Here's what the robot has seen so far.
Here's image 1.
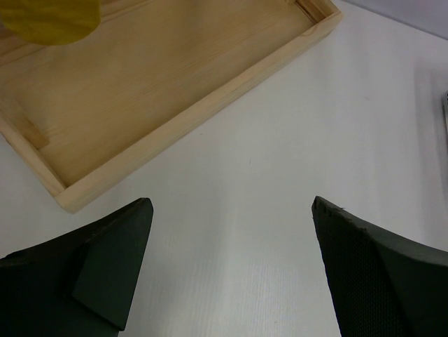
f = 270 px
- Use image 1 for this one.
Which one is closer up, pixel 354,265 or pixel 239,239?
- pixel 354,265
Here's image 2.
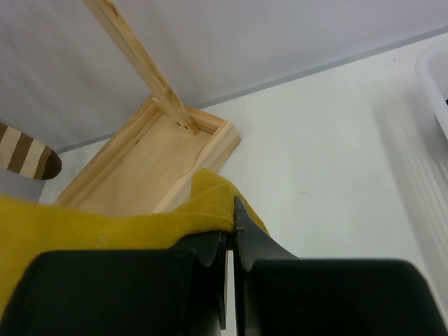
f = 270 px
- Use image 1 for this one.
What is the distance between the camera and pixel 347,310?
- about 0.104 m
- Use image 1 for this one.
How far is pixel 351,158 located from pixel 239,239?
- about 0.254 m
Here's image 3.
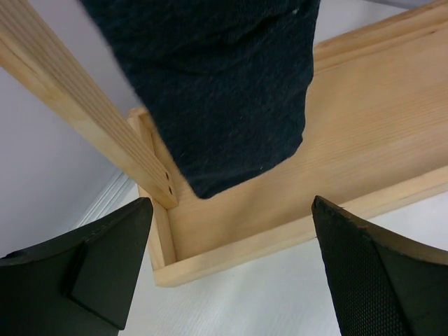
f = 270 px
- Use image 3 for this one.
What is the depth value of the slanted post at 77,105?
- about 0.173 m
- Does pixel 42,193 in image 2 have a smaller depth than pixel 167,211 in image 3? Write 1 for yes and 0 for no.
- 0
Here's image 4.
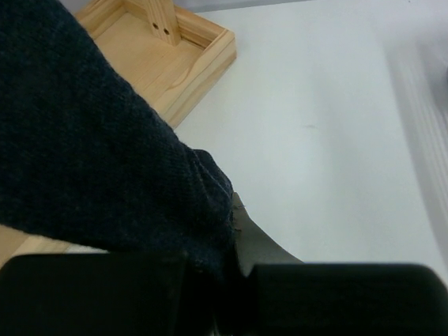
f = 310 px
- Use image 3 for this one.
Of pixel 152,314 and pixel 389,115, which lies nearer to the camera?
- pixel 152,314
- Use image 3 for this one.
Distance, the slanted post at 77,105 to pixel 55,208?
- about 0.272 m
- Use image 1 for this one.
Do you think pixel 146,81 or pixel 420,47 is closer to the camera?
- pixel 146,81
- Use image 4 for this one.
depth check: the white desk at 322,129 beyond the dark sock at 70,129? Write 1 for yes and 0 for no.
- 1
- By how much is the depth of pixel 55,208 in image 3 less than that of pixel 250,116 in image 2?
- 0.142 m
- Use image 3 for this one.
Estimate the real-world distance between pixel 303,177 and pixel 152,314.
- about 0.241 m
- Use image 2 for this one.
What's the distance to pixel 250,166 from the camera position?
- about 0.461 m
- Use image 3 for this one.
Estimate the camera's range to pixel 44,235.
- about 0.385 m
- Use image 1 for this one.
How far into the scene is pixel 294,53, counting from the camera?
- about 0.474 m
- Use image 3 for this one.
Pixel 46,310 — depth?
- about 0.068 m
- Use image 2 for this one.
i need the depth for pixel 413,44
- about 0.473 m
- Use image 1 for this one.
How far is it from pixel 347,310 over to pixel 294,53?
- about 0.455 m
